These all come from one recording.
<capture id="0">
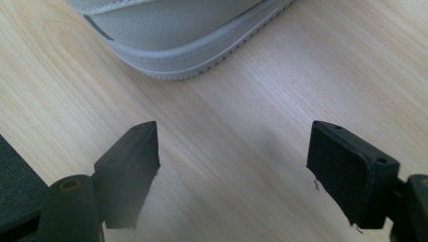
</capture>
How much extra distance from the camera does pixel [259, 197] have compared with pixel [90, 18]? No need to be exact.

6 cm.

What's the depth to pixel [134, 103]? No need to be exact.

14 cm.

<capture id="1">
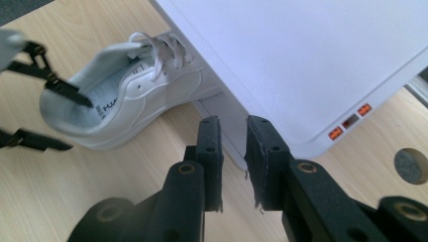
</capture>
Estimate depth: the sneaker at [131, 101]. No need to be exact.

23 cm.

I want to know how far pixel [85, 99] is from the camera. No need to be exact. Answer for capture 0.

14 cm.

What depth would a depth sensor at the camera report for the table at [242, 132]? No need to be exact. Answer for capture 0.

13 cm.

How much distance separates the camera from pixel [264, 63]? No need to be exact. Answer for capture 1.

15 cm.

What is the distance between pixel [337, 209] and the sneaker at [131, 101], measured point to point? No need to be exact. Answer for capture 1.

22 cm.

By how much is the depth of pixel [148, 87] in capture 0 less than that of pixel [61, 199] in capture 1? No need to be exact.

15 cm.

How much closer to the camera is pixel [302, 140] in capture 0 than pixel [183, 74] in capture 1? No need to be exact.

11 cm.

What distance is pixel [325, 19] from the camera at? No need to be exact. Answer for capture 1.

16 cm.

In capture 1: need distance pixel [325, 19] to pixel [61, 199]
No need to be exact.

36 cm.

